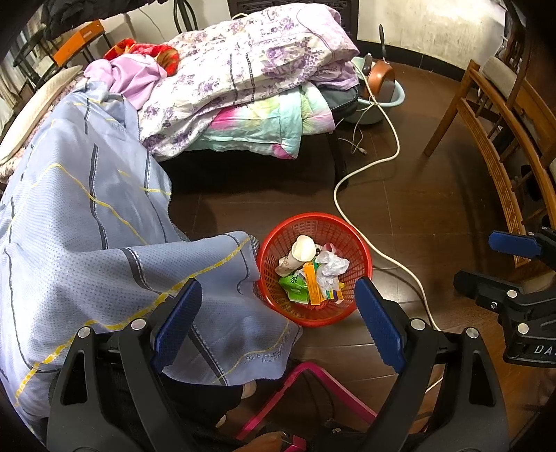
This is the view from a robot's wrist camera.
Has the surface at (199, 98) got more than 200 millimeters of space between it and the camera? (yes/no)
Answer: yes
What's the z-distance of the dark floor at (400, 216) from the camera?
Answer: roughly 57.2 centimeters
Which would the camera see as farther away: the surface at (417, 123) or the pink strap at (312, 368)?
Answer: the surface at (417, 123)
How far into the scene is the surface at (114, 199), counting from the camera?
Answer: roughly 19.3 centimeters
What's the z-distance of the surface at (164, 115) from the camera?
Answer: roughly 34.9 centimeters
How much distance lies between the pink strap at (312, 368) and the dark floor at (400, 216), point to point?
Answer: roughly 48.5 centimeters
